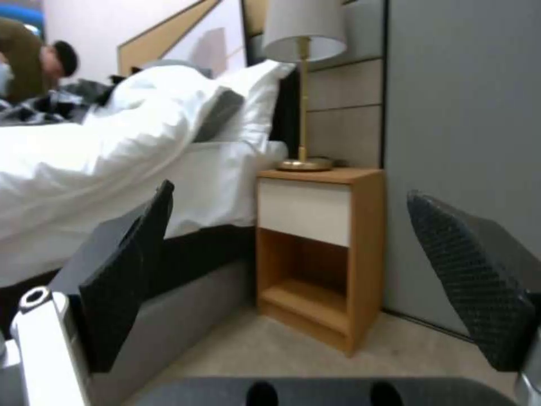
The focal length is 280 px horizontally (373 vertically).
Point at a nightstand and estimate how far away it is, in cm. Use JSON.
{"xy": [320, 219], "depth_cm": 84.9}
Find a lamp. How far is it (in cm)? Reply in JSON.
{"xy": [305, 31], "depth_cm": 84.9}
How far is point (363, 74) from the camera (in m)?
1.006
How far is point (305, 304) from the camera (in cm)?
97.6
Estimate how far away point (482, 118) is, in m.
0.789
